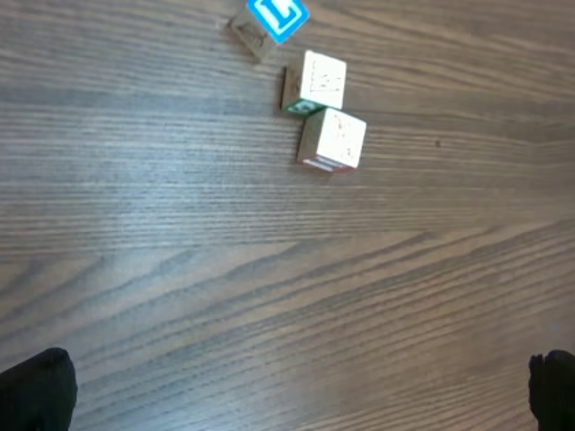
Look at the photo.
**State the distance between the gripper fingertips and the blue block. (in m)**
0.224 meters

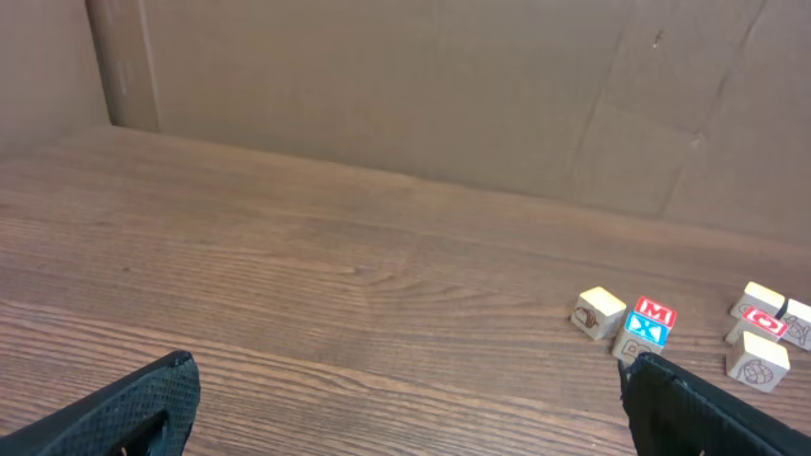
**State the distance between the gripper fingertips and the red-edged block seen at [651, 309]. (in m)**
0.339 meters

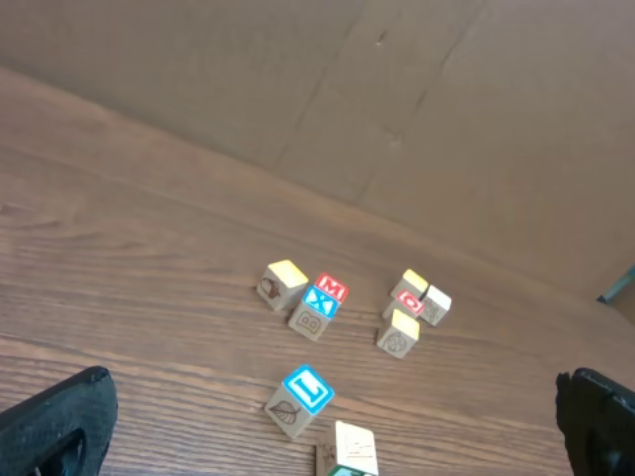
**State the distance between the gripper fingertips and the red-edged block seen at [328, 284]. (in m)**
0.309 meters

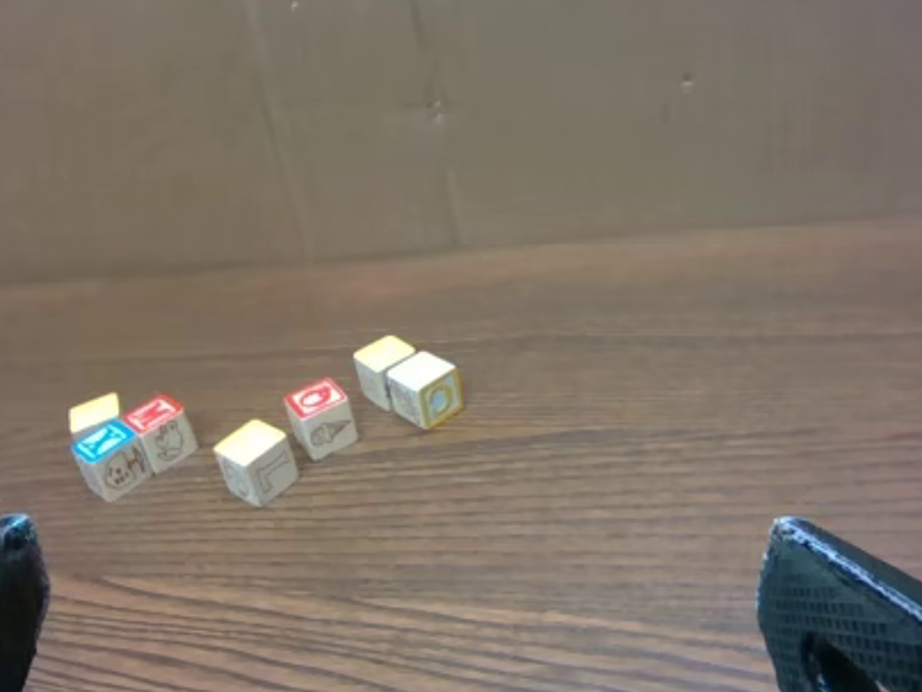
**State the distance between the gripper fingertips and the red-edged block seen at [158, 419]. (in m)**
0.377 meters

